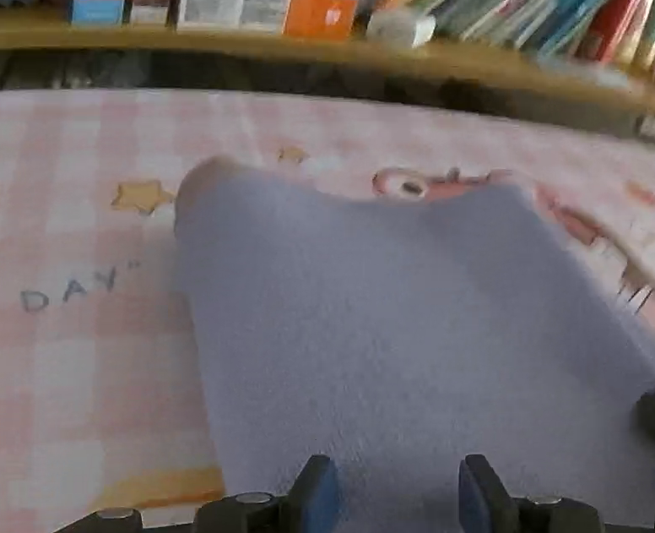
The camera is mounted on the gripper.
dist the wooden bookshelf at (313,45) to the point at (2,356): 358 millimetres
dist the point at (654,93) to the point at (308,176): 479 millimetres
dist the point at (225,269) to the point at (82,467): 88 millimetres
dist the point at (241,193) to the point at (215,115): 204 millimetres
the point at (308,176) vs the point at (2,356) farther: the point at (308,176)
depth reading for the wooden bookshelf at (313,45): 494 millimetres
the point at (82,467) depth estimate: 203 millimetres
